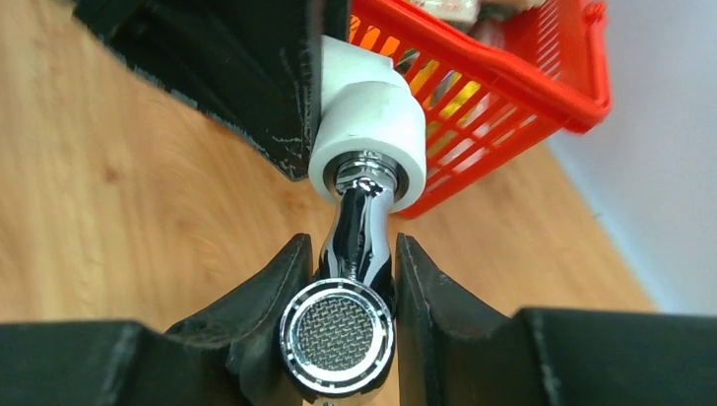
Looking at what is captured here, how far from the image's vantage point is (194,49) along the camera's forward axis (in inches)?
4.84

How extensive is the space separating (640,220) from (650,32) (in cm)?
25.2

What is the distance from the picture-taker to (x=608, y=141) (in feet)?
2.01

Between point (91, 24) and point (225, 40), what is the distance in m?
0.03

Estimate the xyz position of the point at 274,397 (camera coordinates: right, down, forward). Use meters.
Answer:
(-0.018, 0.042, 0.090)

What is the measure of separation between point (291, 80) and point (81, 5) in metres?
0.06

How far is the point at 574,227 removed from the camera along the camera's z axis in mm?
591

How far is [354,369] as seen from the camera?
0.09 meters

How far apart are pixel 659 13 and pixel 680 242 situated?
297 mm

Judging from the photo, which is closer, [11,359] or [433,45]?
[11,359]

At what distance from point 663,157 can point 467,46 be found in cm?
45.6

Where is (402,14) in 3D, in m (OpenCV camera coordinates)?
(0.026, -0.111, 0.247)

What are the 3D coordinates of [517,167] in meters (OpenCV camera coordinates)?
(0.228, -0.052, 0.607)

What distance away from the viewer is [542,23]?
0.43 metres

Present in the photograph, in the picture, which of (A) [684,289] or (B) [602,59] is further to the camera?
(A) [684,289]

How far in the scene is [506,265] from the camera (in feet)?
1.66

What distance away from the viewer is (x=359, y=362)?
9.2cm

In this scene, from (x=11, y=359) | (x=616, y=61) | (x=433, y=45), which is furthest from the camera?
(x=616, y=61)

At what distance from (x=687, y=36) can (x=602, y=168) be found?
7.61 inches

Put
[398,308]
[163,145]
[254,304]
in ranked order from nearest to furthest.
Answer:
[254,304]
[398,308]
[163,145]

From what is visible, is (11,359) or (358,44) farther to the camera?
(358,44)

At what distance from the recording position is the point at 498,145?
33.4 cm

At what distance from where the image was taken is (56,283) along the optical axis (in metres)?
0.32
